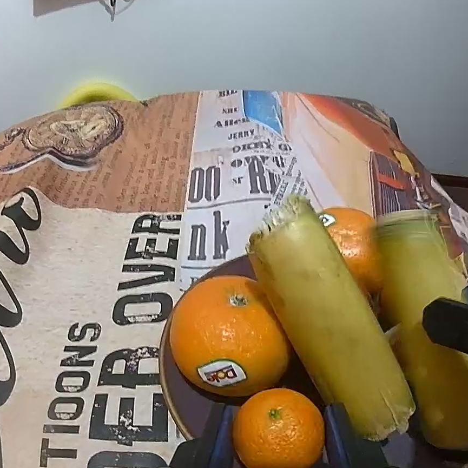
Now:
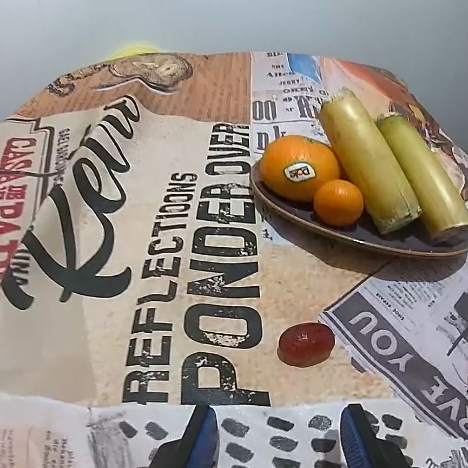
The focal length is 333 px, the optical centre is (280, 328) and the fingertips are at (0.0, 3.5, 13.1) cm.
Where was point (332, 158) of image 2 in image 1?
[275, 335]
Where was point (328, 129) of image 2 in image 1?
[268, 288]
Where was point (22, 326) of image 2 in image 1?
out of view
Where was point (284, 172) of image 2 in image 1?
[199, 373]
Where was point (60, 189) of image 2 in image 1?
out of view
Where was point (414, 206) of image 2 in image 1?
[402, 416]
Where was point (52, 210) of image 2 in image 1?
out of view
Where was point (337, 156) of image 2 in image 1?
[283, 329]
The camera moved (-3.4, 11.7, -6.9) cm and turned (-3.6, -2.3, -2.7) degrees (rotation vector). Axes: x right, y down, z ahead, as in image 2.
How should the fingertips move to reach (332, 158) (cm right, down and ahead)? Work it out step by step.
Match in image 1: (275, 335)
Lens distortion: too large to triangulate
Depth ≈ 21.8 cm
Right of the camera ≈ 3.8 cm
Down from the camera ≈ -12.4 cm
Offset = (right, down, depth) - fingertips = (3.8, -12.4, 21.8) - (0.0, 3.5, 13.1) = (3.8, -15.9, 8.7) cm
Between the fingers? no
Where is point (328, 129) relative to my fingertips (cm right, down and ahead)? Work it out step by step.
Match in image 1: (268, 288)
Lens distortion: too large to triangulate
Depth ≈ 20.9 cm
Right of the camera ≈ 3.5 cm
Down from the camera ≈ -14.4 cm
Offset = (right, down, depth) - fingertips = (3.5, -14.4, 20.9) - (0.0, 3.5, 13.1) = (3.5, -17.9, 7.8) cm
Between the fingers? no
